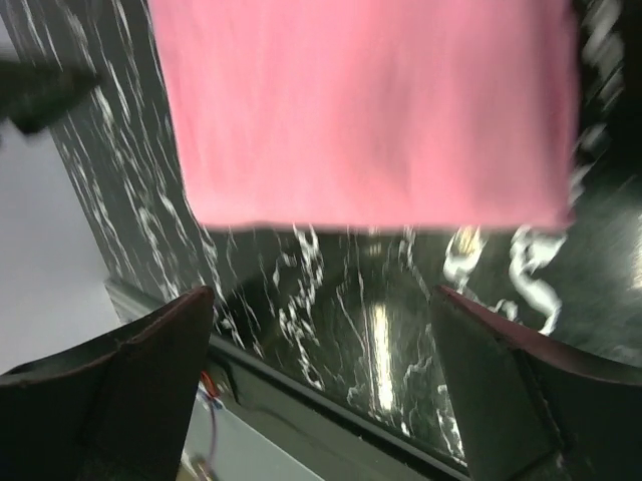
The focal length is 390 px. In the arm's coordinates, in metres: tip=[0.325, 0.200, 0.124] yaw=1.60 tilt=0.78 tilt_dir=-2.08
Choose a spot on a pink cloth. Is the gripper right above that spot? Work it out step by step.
Pink cloth: at (384, 114)
Where the gripper would land: (421, 225)
Error right in the picture ≈ -0.019 m
Error up in the picture ≈ 0.055 m
Picture right, in the arm's axes = (cos(yaw), sin(yaw)) = (cos(1.60), sin(1.60)) = (-0.029, 1.000)
Picture up, in the arm's axes = (-sin(yaw), cos(yaw)) = (-1.000, -0.029)
Move = error right × picture right + error up × picture up = -0.019 × (-0.029, 1.000) + 0.055 × (-1.000, -0.029) = (-0.054, -0.021) m
Target = tip + move = (0.325, 0.200) + (-0.054, -0.021) = (0.271, 0.179) m
Distance to move = √((-0.054)² + (-0.021)²) = 0.058 m
Lined up (within 0.02 m)? 0.058 ≥ 0.02, so no
